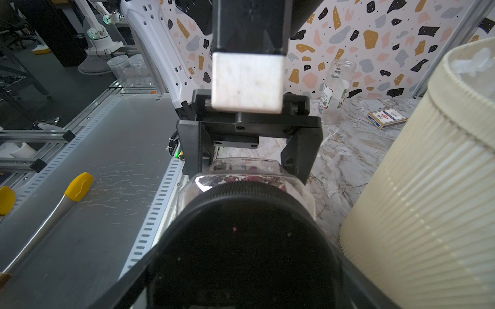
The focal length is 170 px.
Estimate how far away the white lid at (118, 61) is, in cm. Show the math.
True size ≈ 8.7 cm
Edge pixels: (108, 65), (128, 59)
Size in the image = √((128 - 108)² + (65 - 59)²) = 21 px
Depth = focal length · true size / size in the image = 170 · 8.7 / 21 = 70.4 cm
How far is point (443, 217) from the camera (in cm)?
14.1
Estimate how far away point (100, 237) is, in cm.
36.4
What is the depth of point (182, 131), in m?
0.144
